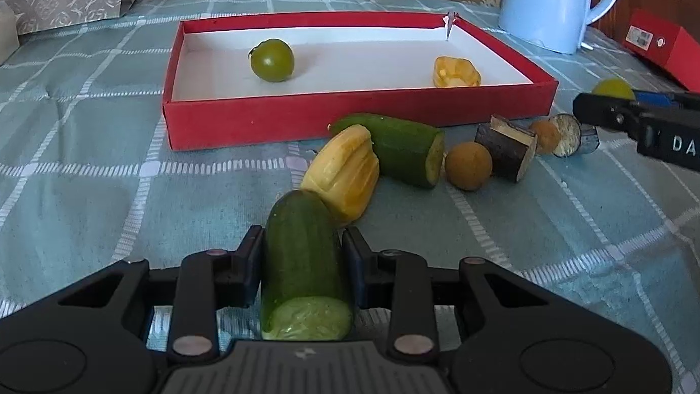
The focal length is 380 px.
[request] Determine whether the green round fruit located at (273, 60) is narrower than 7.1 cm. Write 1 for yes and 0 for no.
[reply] 1
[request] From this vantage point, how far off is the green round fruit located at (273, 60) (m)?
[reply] Roughly 0.29 m.
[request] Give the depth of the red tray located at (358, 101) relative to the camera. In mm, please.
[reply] The depth is 231 mm.
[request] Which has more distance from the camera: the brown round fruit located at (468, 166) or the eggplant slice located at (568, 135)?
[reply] That would be the eggplant slice.
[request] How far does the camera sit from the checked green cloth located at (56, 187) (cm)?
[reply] It's 19 cm away.
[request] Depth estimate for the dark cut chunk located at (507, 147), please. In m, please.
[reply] It's 0.21 m away.
